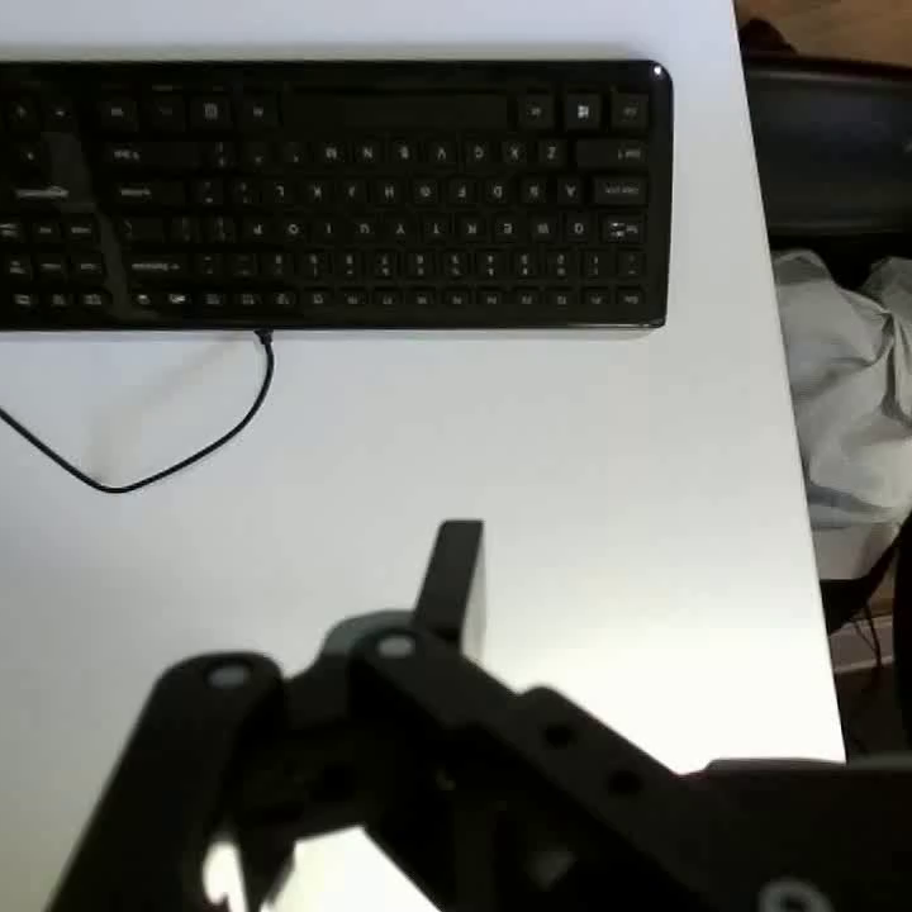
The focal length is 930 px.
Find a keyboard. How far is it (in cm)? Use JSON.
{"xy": [48, 194], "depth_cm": 48.3}
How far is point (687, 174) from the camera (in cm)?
49.9
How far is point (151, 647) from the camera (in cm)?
63.1
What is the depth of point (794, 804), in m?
0.09
